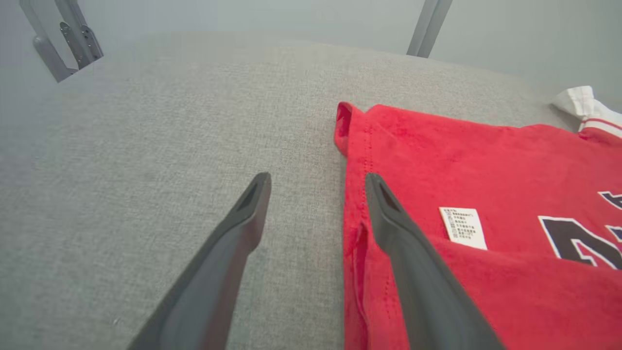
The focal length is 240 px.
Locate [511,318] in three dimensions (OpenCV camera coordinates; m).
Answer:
(0.107, 0.081, 0.120)

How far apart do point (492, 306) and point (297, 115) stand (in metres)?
0.19

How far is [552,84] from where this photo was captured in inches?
13.86

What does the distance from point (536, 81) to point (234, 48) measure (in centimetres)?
45.3

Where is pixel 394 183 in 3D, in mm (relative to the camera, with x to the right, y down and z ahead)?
(59, 12, 168)

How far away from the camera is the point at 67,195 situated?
14.9 cm

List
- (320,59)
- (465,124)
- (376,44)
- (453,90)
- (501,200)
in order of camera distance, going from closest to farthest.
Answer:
(501,200) < (465,124) < (453,90) < (320,59) < (376,44)

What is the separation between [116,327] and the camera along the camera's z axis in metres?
0.11

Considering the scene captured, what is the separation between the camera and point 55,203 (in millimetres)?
145

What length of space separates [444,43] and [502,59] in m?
0.18

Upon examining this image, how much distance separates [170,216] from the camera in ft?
0.48

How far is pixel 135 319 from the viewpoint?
0.370 ft

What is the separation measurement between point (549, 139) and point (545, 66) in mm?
693

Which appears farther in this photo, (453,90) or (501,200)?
(453,90)

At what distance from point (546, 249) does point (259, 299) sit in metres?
0.19

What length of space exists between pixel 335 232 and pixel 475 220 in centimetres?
9.8

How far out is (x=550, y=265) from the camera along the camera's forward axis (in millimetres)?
136

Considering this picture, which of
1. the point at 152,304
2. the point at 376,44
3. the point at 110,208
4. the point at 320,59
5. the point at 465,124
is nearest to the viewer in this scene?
the point at 152,304

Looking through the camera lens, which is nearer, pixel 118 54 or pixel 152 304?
pixel 152 304

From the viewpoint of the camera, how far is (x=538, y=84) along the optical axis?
13.36 inches

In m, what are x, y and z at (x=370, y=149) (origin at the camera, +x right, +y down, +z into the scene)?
(0.043, -0.012, 0.171)

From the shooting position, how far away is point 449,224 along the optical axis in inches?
6.11

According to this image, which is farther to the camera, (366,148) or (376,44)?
(376,44)
